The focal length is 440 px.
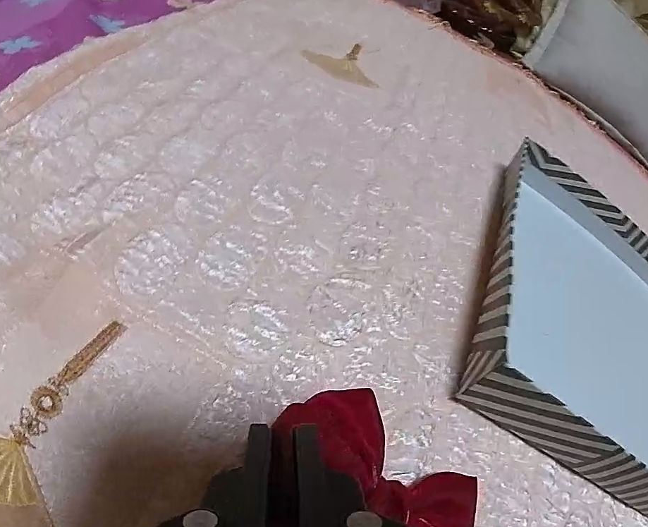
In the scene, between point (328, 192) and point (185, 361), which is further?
point (328, 192)

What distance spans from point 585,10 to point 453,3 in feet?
1.110

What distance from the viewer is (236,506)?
77mm

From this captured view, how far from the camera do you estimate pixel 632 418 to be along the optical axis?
0.215 m

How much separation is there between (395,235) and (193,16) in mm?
283

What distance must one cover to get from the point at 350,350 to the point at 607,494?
171 millimetres

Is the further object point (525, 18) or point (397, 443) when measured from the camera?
point (525, 18)

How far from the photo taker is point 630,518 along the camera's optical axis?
171 millimetres

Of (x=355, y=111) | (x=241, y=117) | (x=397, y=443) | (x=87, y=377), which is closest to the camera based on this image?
(x=87, y=377)

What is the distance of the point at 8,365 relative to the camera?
12.8 cm

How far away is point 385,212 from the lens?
9.69 inches

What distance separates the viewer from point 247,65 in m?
0.310

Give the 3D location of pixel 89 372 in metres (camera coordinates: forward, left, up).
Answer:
(0.140, 0.087, -0.038)

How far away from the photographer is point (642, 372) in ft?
0.803

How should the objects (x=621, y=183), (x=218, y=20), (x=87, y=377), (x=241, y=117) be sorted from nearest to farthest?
(x=87, y=377) → (x=241, y=117) → (x=218, y=20) → (x=621, y=183)

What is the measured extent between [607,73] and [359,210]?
2.820 ft

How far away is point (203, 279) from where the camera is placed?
18.1 cm

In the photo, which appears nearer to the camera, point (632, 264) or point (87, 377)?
point (87, 377)

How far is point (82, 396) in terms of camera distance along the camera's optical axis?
0.133m

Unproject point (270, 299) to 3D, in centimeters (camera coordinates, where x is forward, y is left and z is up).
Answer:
(18.5, 2.3, -1.5)

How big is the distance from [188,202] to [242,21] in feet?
0.835

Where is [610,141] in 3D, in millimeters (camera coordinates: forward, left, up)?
(557, -451, 208)

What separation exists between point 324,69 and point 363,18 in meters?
0.194
